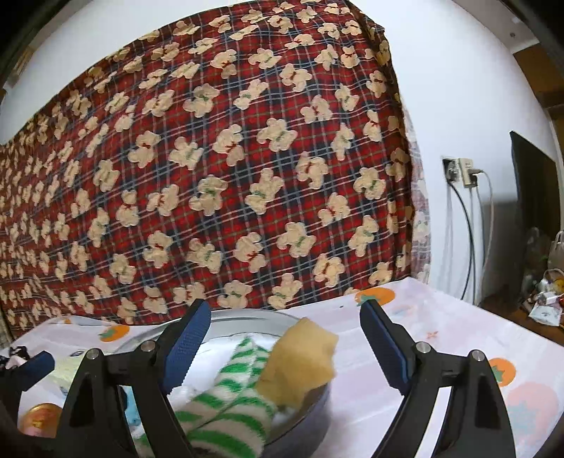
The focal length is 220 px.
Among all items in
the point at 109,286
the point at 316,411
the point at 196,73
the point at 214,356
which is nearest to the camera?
the point at 316,411

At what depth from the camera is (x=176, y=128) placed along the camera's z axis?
349mm

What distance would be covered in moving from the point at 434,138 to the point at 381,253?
1.278 ft

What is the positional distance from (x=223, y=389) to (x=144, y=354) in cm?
10.5

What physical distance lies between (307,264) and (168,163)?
35.0 cm

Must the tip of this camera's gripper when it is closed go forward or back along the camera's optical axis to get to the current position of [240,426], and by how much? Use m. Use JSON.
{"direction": "back", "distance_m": 0.042}

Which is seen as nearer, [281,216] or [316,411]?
[316,411]

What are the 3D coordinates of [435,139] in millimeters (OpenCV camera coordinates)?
(433, -297, 458)

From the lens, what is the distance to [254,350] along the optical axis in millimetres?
208

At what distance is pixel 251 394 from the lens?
13.6 cm

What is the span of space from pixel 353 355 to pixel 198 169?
1.317 feet

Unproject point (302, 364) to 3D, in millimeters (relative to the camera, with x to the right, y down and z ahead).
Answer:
(12, 80, 127)

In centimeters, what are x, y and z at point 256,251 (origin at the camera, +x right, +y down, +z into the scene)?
(-5.4, 1.6, 41.7)

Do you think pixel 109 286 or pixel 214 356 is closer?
pixel 214 356

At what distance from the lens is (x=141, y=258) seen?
14.68 inches

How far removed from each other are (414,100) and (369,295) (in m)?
0.561

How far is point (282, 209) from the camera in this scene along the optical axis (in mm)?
410

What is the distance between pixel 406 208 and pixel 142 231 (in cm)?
56.5

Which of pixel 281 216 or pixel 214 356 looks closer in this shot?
pixel 214 356

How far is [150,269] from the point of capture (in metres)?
0.380

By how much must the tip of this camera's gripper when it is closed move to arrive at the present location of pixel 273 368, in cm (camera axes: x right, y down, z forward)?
(-0.9, 5.2, 0.5)

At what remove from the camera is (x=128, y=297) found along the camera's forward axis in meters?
0.384

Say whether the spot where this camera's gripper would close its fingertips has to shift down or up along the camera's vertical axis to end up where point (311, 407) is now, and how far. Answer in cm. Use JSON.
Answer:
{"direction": "down", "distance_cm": 7.9}

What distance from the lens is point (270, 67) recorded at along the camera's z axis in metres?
0.356

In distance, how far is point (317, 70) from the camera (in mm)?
360

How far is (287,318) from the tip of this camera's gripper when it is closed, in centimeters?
16.1

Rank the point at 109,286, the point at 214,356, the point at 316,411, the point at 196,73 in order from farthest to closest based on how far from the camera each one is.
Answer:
1. the point at 109,286
2. the point at 196,73
3. the point at 214,356
4. the point at 316,411
